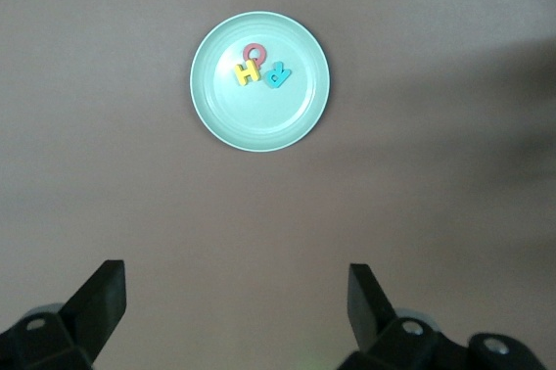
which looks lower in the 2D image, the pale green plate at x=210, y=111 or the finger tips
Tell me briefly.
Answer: The finger tips are lower in the 2D image.
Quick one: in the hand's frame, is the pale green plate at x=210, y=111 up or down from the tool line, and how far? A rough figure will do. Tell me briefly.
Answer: 7 centimetres up.
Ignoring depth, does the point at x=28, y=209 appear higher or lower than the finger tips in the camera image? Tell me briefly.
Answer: In the camera image, the point at x=28, y=209 appears higher than the finger tips.
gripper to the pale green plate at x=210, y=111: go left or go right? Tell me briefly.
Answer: Left, no doubt.
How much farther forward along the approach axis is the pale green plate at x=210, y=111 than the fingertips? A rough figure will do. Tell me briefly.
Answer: Something like 41 centimetres.
